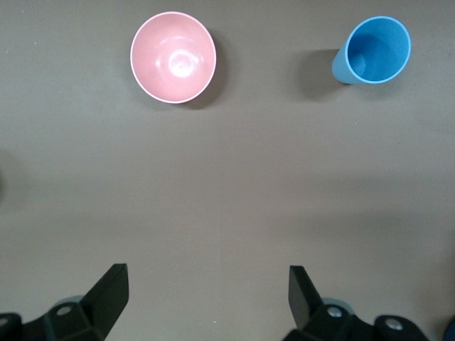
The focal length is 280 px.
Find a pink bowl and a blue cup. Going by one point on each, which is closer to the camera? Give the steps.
Pink bowl: pixel (173, 57), depth: about 46.3 cm
Blue cup: pixel (375, 53), depth: about 42.1 cm
Compare the depths: 42.1 < 46.3
Closer to the camera: blue cup
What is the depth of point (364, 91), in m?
0.462
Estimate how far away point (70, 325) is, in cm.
9.7
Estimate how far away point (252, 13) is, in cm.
45.1
